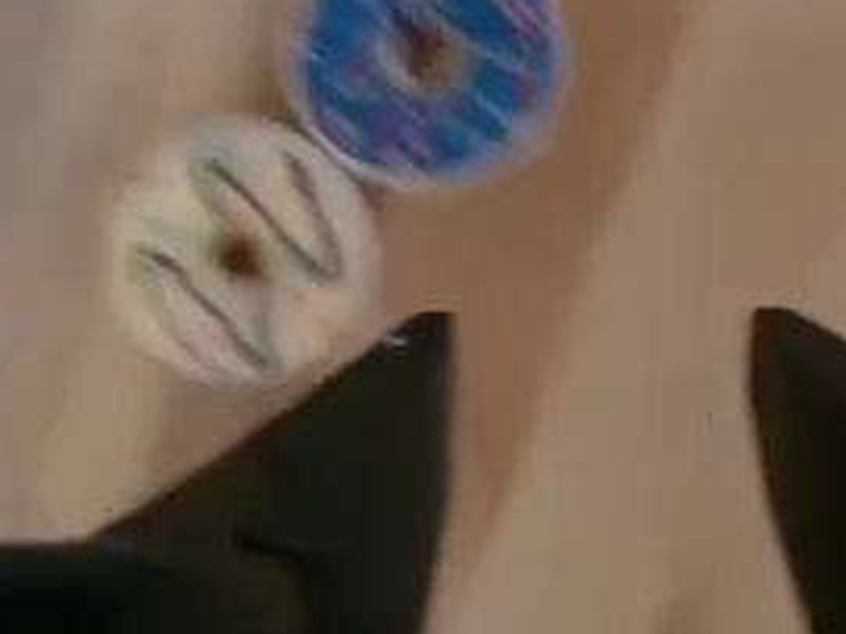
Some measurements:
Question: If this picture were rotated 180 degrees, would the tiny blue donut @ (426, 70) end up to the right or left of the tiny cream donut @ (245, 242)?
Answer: Left.

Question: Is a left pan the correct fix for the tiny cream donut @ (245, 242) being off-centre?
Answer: Yes.

